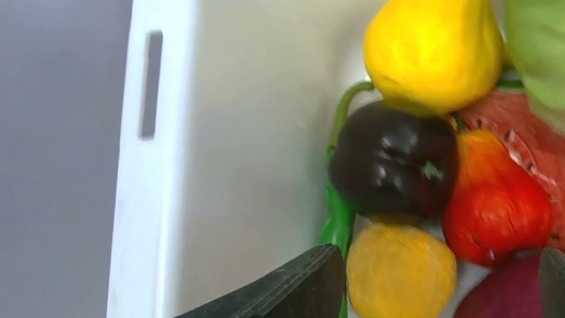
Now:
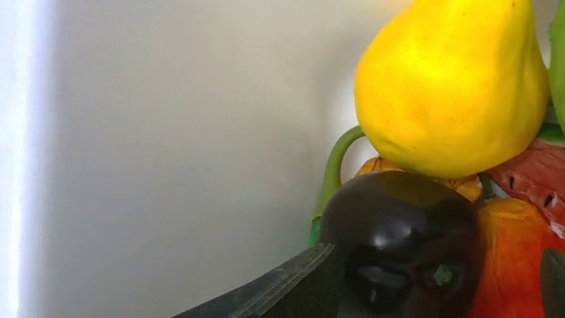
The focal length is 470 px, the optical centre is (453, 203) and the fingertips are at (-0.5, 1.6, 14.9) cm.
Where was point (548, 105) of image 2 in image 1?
[504, 63]
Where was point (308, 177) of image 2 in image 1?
[322, 123]
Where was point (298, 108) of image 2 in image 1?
[320, 70]
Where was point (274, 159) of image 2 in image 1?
[301, 109]
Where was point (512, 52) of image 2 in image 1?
[474, 13]
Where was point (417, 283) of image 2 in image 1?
[412, 172]
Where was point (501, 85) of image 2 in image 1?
[467, 37]
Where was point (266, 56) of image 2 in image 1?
[303, 29]
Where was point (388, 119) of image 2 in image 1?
[388, 61]
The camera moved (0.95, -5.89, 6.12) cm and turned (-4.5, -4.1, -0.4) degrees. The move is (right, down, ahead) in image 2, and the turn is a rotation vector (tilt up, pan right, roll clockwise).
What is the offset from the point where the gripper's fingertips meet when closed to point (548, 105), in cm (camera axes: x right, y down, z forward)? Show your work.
In image 1: (504, 63)
Lens distortion: small
Corrected for the turn = (504, 63) rotated by (4.5, 4.1, 0.4) degrees = (541, 20)
Parallax in y = 20 − 105 = -85 px
Pixels from centre = 20 − 203 = -183 px
Depth = (focal length × move down − pixels from centre × move ahead) ÷ parallax = (470 × (-5.89) − (-183) × 6.12) ÷ (-85) = (-2768.3 − (-1119.96)) ÷ (-85) = -1648.34 ÷ (-85) = 19.4 cm
Right of the camera = (x − centre x) × depth ÷ focal length = (548 − 453) × 19.4 ÷ 470 = 3.9 cm
Down from the camera = (y − centre y) × depth ÷ focal length = (105 − 203) × 19.4 ÷ 470 = -4.0 cm
From the fingertips = (right, down, depth) − fingertips = (3.9, -4.0, 19.4) − (-0.5, 1.6, 14.9) = (4.4, -5.6, 4.5) cm
Would closing now pinch that exact spot? no
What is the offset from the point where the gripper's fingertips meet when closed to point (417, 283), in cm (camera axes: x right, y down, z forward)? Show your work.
In image 1: (412, 172)
Lens distortion: small
Corrected for the turn = (412, 172) rotated by (4.5, 4.1, 0.4) degrees = (446, 135)
Parallax in y = 135 − 283 = -148 px
Pixels from centre = 135 − 203 = -68 px
Depth = (focal length × move down − pixels from centre × move ahead) ÷ parallax = (470 × (-5.89) − (-68) × 6.12) ÷ (-148) = (-2768.3 − (-416.16)) ÷ (-148) = -2352.14 ÷ (-148) = 15.9 cm
Right of the camera = (x − centre x) × depth ÷ focal length = (417 − 453) × 15.9 ÷ 470 = -1.2 cm
Down from the camera = (y − centre y) × depth ÷ focal length = (283 − 203) × 15.9 ÷ 470 = 2.7 cm
From the fingertips = (right, down, depth) − fingertips = (-1.2, 2.7, 15.9) − (-0.5, 1.6, 14.9) = (-0.7, 1.1, 1.0) cm
Would closing now pinch that exact spot? maybe
